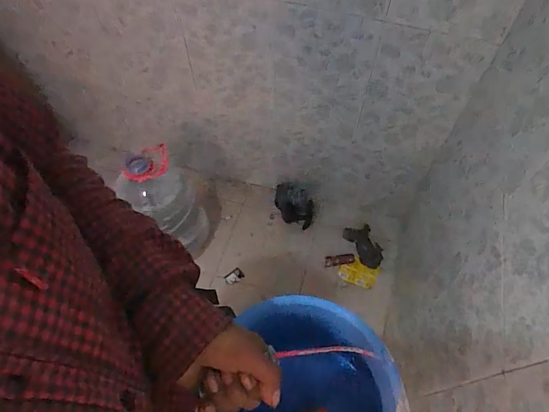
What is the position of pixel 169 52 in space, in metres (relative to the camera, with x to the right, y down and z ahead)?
(-0.287, -0.421, 1.074)

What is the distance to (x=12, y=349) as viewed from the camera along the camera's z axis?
183 millimetres

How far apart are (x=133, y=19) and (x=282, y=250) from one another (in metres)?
0.827

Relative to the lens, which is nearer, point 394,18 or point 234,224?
point 394,18

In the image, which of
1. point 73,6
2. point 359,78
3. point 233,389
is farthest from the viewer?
point 73,6

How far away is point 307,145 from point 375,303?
0.555m

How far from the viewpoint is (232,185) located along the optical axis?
1465 millimetres

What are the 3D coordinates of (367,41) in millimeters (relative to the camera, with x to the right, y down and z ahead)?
(207, -364, 839)

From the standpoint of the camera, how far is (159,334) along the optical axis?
12.07 inches

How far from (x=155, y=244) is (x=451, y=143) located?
35.22 inches

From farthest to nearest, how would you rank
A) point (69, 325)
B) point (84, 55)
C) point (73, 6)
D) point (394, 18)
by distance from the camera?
1. point (84, 55)
2. point (73, 6)
3. point (394, 18)
4. point (69, 325)

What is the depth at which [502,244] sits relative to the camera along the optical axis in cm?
53.3

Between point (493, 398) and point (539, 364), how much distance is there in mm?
99

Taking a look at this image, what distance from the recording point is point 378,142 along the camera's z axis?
1096 mm

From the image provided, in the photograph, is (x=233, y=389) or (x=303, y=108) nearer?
(x=233, y=389)

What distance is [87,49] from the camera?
3.807 ft

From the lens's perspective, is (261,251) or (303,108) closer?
(303,108)

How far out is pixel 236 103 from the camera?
1.151 meters

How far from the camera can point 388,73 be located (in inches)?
35.10

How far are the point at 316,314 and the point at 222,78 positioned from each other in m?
0.774

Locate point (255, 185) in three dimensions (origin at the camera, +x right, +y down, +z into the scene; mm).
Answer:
(-68, -77, 1441)

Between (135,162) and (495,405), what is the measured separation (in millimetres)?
908

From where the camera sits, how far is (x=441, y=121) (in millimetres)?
952
